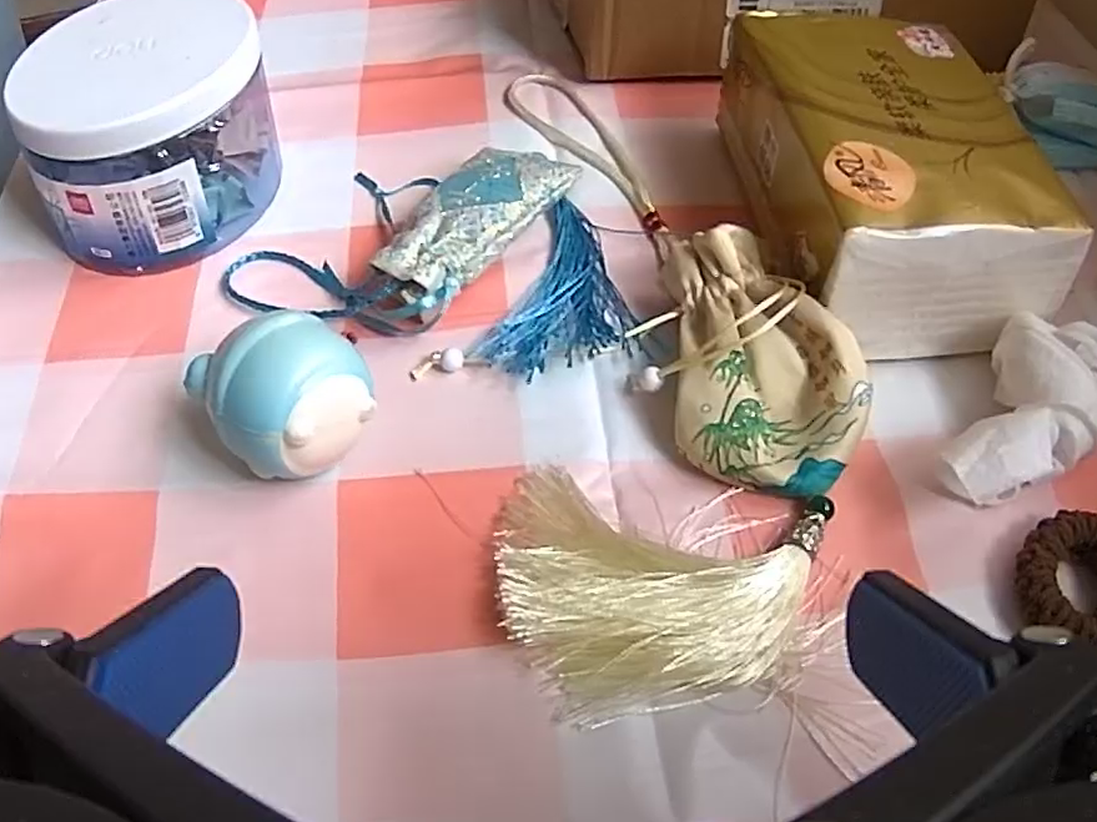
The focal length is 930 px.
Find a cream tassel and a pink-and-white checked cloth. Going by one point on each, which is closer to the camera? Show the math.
Cream tassel: at (634, 625), depth ≈ 23.8 cm
Pink-and-white checked cloth: at (66, 479), depth ≈ 27.3 cm
Comparison: 23.8 < 27.3
Answer: cream tassel
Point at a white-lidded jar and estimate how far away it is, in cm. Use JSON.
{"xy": [142, 102], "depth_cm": 28.9}
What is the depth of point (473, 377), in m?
0.302
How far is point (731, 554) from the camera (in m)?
0.261
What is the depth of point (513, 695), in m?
0.231
